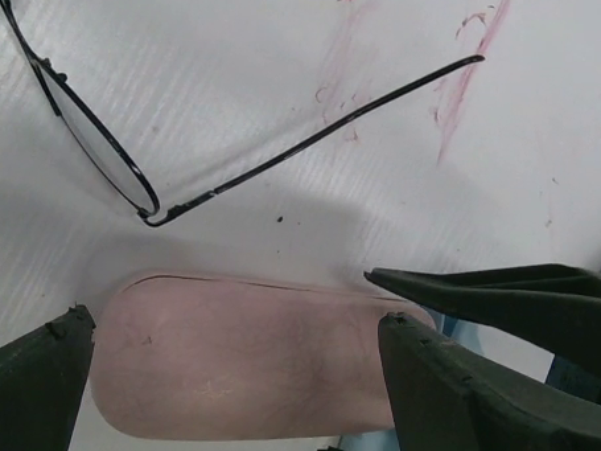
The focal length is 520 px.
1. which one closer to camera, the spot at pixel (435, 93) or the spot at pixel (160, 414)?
The spot at pixel (160, 414).
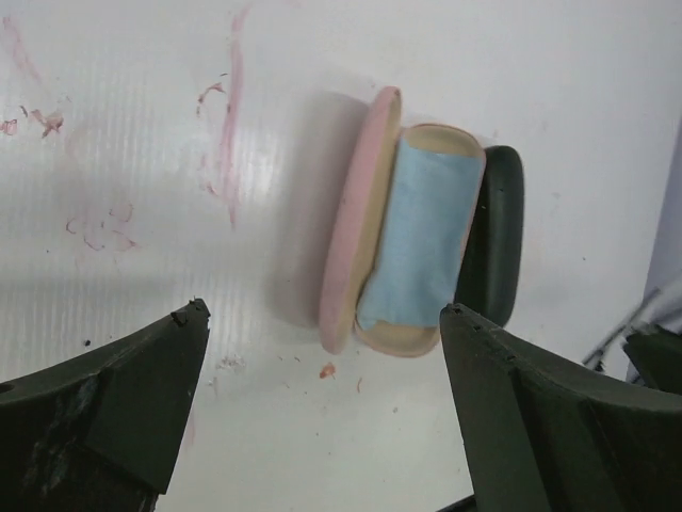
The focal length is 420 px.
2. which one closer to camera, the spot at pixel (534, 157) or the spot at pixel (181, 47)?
The spot at pixel (181, 47).
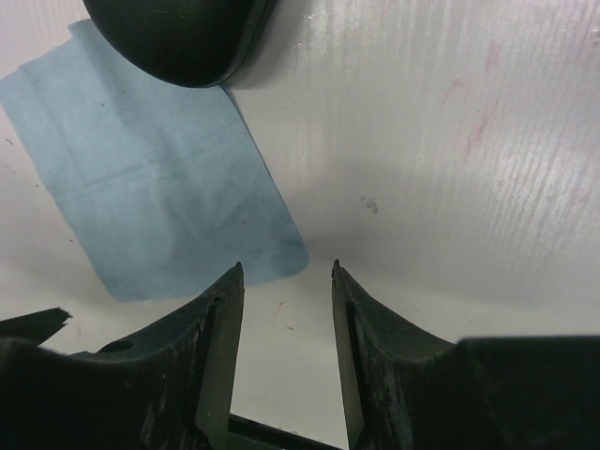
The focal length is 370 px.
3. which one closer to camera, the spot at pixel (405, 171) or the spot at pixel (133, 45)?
The spot at pixel (133, 45).
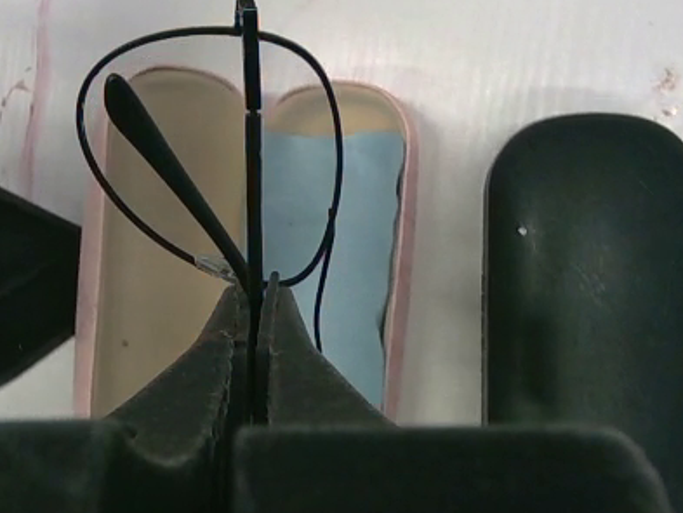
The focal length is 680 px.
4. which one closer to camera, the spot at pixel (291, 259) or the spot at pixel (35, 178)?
The spot at pixel (291, 259).
